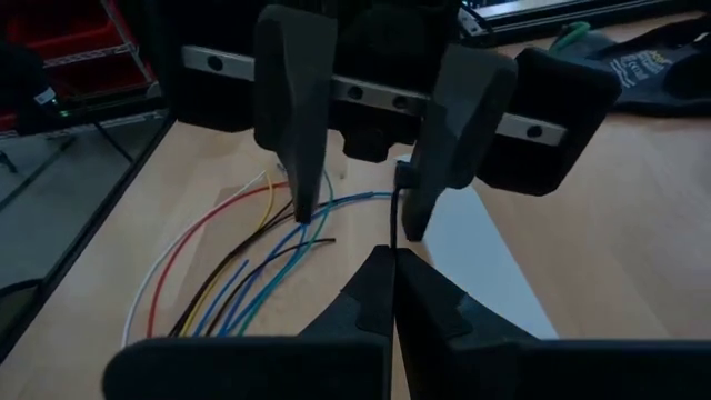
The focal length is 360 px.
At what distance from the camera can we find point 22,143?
2693 millimetres

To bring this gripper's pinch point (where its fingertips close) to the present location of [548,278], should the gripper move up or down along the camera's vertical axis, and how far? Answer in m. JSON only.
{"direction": "down", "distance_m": 0.029}

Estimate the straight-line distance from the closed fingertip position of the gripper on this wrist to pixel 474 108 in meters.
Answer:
0.065

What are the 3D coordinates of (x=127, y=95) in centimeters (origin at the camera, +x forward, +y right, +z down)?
(57.1, -36.6, -17.3)

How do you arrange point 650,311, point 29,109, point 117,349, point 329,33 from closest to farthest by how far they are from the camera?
point 329,33 → point 650,311 → point 117,349 → point 29,109

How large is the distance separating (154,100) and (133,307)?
0.382m

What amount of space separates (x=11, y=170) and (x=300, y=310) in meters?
3.236

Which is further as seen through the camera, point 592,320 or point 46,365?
point 46,365

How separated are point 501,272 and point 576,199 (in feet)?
0.313

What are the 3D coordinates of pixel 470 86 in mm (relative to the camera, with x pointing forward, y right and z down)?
(133, 42, -43)

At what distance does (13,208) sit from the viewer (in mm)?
2065

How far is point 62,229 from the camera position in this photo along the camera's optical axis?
182.7 cm

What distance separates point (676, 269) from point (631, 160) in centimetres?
11.1

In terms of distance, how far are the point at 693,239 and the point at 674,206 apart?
3.1 centimetres

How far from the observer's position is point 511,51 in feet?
1.589

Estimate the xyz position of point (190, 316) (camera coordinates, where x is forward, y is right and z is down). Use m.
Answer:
(0.257, -0.119, 0.081)

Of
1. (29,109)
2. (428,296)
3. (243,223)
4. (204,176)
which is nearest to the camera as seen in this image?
(428,296)

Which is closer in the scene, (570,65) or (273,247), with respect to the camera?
(570,65)

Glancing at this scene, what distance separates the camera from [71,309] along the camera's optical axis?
283 mm

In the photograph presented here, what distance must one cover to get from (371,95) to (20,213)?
265.1 cm

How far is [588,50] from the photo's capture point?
0.388 meters

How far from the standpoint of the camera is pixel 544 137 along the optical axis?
16.1 centimetres

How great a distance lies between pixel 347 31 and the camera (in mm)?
144

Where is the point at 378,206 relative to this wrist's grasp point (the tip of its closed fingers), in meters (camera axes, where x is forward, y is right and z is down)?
(0.200, 0.008, -0.016)

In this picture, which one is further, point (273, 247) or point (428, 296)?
point (273, 247)

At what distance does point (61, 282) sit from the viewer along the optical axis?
1.012ft

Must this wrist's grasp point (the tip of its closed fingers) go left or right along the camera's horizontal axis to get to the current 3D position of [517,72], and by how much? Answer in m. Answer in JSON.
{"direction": "right", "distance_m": 0.050}
